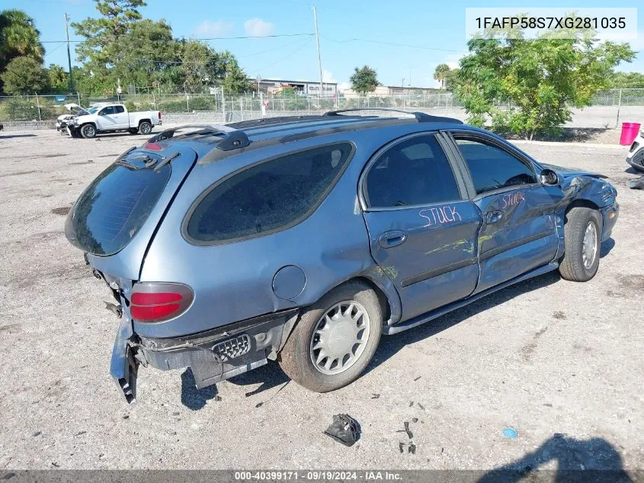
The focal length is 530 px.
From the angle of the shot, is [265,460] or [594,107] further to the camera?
[594,107]

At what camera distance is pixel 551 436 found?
2.95 metres

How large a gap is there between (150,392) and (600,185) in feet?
14.8

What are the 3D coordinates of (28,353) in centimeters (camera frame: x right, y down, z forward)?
(-228, 87, 410)

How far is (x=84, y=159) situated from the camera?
1727 centimetres

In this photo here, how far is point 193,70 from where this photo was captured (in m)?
63.7

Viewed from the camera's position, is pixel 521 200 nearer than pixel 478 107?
Yes

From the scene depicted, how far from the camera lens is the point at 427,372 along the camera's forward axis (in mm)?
3646

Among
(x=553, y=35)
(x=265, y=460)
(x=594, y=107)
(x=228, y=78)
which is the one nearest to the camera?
(x=265, y=460)

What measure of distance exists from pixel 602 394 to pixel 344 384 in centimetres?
161

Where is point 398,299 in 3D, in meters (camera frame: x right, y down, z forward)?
(0.51, 0.39, 3.55)

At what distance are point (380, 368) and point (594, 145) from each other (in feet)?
54.2

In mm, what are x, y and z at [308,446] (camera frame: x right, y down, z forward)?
(-76, 1141, 2943)

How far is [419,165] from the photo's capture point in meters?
3.82

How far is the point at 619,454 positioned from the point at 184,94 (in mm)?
44359

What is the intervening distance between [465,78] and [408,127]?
57.8ft

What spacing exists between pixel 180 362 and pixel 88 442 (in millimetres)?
780

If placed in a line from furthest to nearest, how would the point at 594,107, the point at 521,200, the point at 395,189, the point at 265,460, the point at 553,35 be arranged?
the point at 594,107 > the point at 553,35 > the point at 521,200 > the point at 395,189 > the point at 265,460

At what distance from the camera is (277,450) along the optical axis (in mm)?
2922

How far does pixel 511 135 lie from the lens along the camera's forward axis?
70.6 feet

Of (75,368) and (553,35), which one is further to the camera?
(553,35)

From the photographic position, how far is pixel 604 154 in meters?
15.1

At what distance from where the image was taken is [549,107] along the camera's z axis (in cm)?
1867
